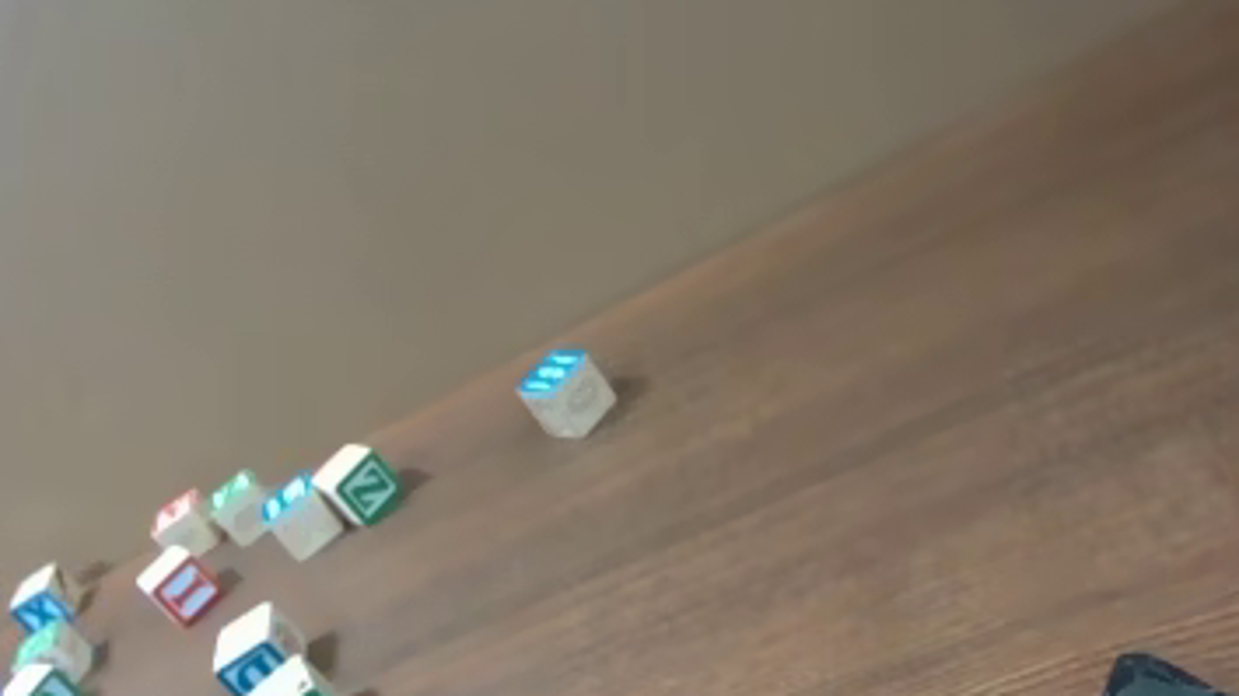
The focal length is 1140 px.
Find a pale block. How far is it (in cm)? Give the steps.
Position in the image: (257, 641)
Edges: (218, 674), (285, 623)
Apparent size = sqrt((285 - 218)**2 + (674 - 623)**2) = 84 px
Actual size ~ 3.5 cm
Distance from the camera = focal length * actual size / apparent size = 1140 * 3.5 / 84 = 47.5 cm
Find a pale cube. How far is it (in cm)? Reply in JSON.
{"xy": [302, 522], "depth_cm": 60.1}
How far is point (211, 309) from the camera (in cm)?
67.2
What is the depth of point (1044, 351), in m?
0.403
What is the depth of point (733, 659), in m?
0.365
